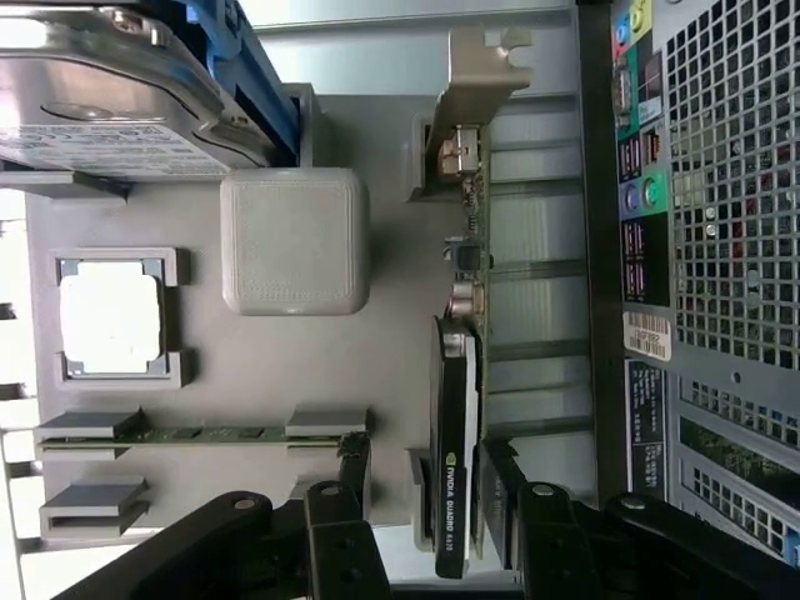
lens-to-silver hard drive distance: 10.9 cm
